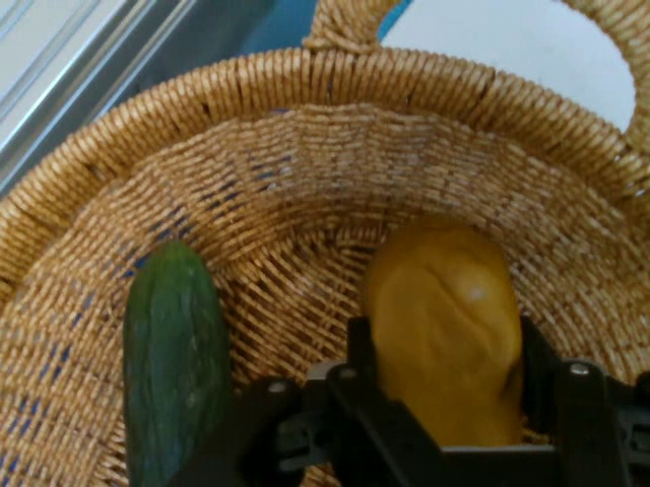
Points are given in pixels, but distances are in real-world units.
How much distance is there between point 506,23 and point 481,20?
0.037 ft

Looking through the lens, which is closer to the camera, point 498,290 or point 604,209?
point 498,290

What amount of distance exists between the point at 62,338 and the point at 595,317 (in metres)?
0.194

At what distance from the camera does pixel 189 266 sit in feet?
0.721

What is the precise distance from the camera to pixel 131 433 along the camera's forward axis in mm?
209

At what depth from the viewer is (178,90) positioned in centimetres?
19.4

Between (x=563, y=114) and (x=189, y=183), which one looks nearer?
(x=563, y=114)

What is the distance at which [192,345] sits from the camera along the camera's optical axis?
211mm

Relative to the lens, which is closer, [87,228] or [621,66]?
[87,228]

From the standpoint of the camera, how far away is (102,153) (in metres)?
0.194

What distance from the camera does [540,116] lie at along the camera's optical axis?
0.180m

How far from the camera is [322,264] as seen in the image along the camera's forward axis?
245 mm

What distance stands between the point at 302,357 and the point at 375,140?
0.294ft

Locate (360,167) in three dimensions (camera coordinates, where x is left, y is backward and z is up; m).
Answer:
(-0.013, -0.226, 0.028)

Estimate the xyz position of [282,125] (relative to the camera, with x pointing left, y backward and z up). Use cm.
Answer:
(1.5, -21.1, 4.1)

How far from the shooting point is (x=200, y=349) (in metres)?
0.212

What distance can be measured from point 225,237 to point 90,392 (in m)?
0.079

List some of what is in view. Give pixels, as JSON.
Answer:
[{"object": "yellow pepper", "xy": [445, 330]}]
